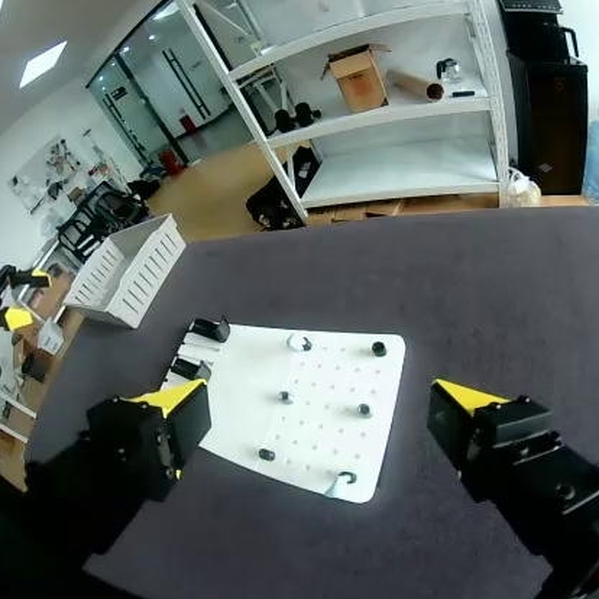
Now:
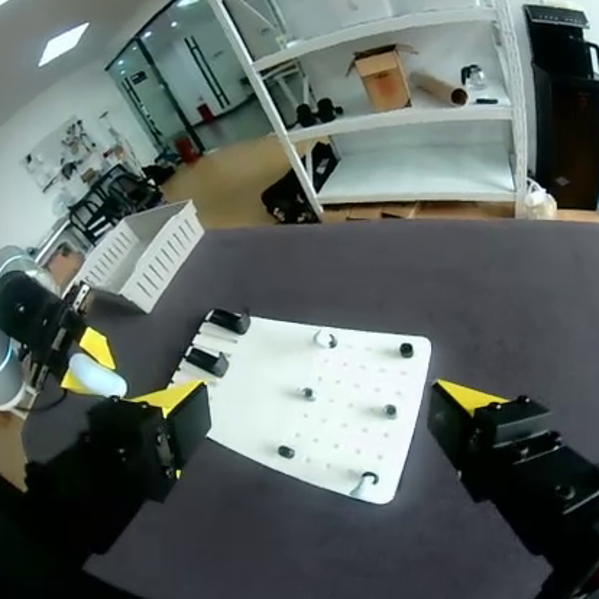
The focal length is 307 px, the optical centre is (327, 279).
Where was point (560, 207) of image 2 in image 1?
[545, 194]
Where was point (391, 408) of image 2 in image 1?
[365, 407]
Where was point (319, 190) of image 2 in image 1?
[302, 194]
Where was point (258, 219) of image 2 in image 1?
[244, 227]
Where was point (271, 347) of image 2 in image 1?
[250, 354]
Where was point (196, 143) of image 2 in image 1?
[179, 156]
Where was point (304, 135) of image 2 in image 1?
[284, 140]
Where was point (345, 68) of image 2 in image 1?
[320, 71]
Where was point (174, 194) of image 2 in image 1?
[159, 208]
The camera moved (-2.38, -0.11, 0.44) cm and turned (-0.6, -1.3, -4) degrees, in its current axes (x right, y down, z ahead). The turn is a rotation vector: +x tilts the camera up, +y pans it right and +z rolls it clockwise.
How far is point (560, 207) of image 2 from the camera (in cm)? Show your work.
Match in image 1: (545, 194)
Lens distortion: too large to triangulate
Estimated depth ~ 122.3 cm
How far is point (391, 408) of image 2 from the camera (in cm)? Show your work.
Match in image 1: (365, 407)
Lens distortion: too large to triangulate
Estimated depth ~ 24.1 cm
